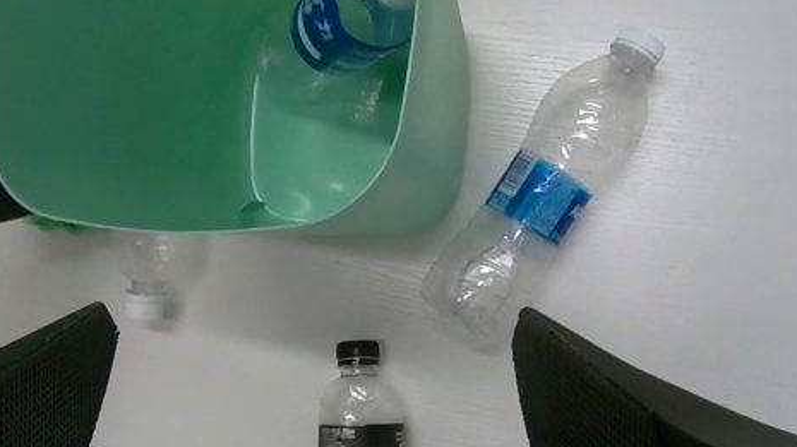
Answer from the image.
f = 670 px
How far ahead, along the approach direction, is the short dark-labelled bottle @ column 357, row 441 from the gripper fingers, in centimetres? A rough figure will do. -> About 10 cm, forward only.
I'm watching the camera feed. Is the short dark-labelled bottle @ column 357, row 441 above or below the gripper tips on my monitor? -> In the 2D image, the short dark-labelled bottle @ column 357, row 441 is below the gripper tips.
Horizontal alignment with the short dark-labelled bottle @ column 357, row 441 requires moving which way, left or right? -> Confirmed: right.
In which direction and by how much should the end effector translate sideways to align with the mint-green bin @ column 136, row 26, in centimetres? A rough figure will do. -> Just about 12 cm left.
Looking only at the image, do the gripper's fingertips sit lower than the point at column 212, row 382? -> No.
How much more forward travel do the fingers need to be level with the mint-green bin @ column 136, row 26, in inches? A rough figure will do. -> It's 11 in.
